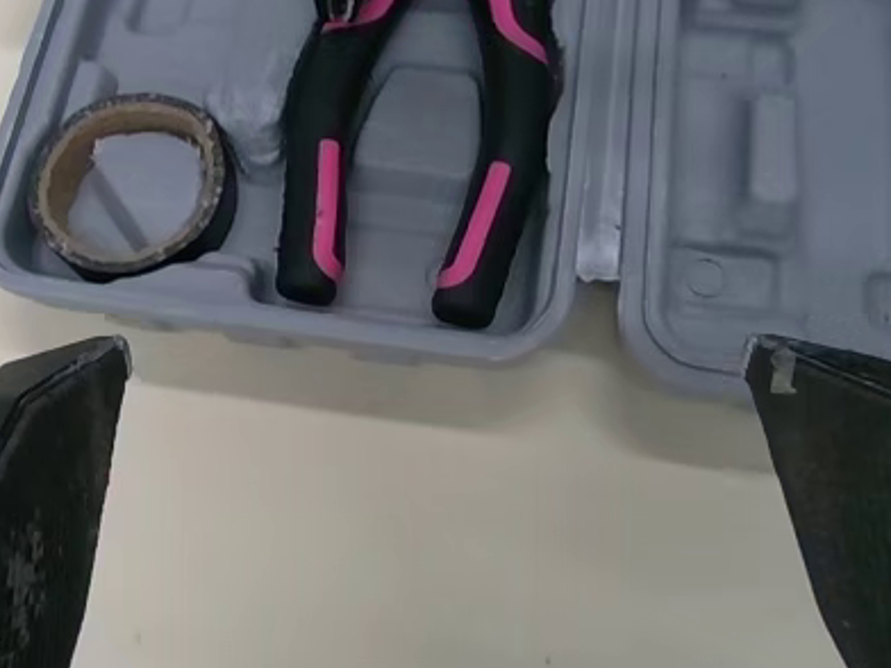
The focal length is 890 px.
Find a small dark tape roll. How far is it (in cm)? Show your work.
Location: (123, 117)
Opposite edges: (29, 213), (231, 156)
Size in pixels = √((231 − 29)² + (213 − 156)²) = 210 px
True size ≈ 4.4 cm
Depth = focal length × true size ÷ size in pixels = 890 × 4.4 ÷ 210 = 18.6 cm
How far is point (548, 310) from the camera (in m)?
0.163
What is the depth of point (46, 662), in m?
0.073
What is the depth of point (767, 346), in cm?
9.7
